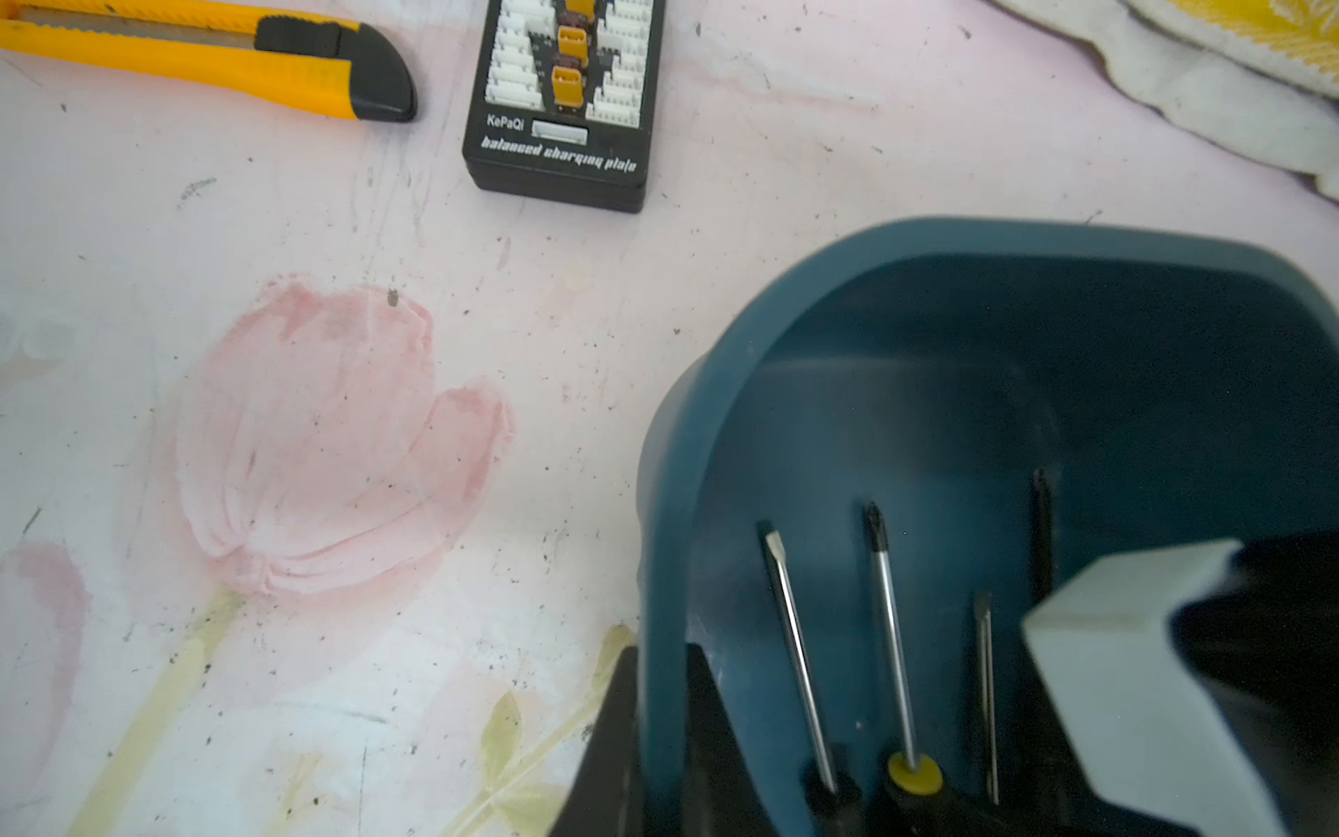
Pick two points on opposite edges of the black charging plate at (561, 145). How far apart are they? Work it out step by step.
Physical span: about 6.7 cm
Edges: (473, 87), (655, 107)
Span in the image = sqrt((655 - 473)^2 + (107 - 87)^2) = 183 px
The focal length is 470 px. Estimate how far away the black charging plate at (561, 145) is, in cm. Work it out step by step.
Distance = focal length * physical span / span in the image = 470 * 6.7 / 183 = 17.2 cm
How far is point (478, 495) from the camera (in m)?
0.167
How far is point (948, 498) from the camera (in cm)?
16.1
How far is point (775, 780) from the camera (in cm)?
14.5
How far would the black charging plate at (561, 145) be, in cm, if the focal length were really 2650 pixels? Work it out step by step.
Distance = focal length * physical span / span in the image = 2650 * 6.7 / 183 = 97.0 cm
